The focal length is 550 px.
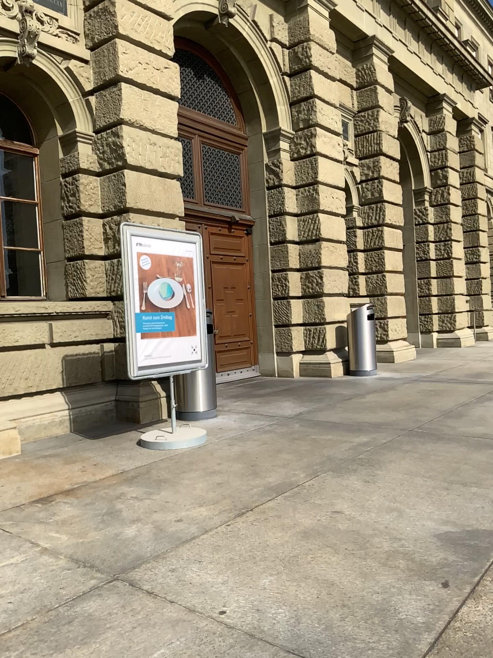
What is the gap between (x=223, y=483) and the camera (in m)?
3.86

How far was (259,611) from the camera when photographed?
2.19m

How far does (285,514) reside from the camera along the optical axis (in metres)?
3.20

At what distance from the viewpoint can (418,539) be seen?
2.72 m

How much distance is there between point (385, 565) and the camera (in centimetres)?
249

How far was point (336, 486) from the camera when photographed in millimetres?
3621

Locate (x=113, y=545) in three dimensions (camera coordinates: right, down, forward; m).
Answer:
(-0.70, 1.17, 2.88)

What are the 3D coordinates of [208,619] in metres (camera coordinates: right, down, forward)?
(-0.15, 1.17, 2.15)

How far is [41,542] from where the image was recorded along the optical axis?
9.59 feet

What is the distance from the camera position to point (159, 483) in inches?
154

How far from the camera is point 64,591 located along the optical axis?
243cm

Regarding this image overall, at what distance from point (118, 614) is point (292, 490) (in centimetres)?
161

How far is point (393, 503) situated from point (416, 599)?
40.3 inches

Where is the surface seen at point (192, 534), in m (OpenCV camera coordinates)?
(-0.29, 1.15, 2.98)
